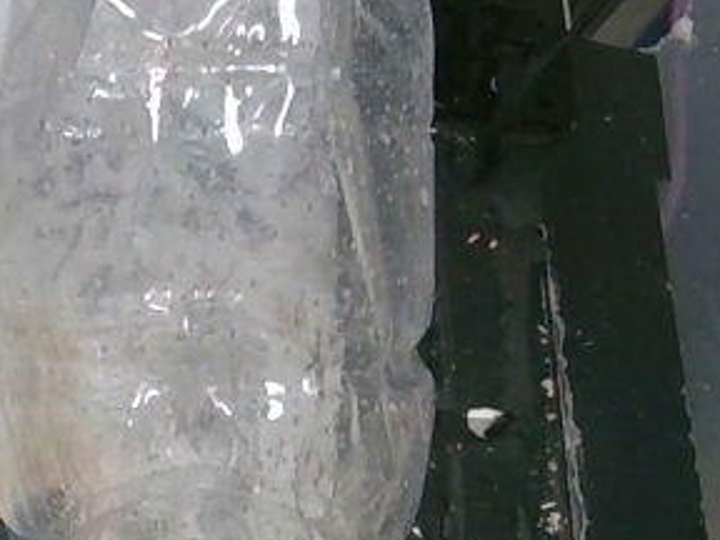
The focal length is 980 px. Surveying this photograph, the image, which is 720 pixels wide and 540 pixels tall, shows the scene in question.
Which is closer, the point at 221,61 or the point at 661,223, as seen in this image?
the point at 221,61

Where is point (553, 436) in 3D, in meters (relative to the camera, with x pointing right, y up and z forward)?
(0.072, -0.063, 0.376)

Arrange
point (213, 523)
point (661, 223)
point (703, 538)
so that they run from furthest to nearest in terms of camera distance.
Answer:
point (661, 223) → point (703, 538) → point (213, 523)

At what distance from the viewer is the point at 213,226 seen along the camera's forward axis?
114 millimetres

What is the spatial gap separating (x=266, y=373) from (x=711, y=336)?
1.126 feet

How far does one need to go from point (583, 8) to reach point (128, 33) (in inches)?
15.55

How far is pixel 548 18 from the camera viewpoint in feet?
1.487

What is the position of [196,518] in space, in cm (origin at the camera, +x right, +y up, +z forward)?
(-1.9, -2.8, 10.9)

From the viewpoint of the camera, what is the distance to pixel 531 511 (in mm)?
361

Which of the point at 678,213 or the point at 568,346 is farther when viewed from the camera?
the point at 678,213

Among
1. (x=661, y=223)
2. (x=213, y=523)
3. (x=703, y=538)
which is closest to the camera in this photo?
(x=213, y=523)

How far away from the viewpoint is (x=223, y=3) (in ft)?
0.385

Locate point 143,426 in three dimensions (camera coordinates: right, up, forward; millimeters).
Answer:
(-25, -18, 109)

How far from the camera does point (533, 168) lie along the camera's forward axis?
1.398ft

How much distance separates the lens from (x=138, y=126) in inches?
4.48

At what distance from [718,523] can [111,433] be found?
0.329 meters

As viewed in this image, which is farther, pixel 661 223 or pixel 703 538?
pixel 661 223

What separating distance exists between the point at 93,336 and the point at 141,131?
2.4 centimetres

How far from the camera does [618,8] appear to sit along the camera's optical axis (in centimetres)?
48.5

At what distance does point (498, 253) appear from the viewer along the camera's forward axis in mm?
404

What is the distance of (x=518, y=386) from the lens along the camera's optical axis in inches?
14.99

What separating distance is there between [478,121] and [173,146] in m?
0.321

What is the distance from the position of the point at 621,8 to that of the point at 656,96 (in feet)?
0.157
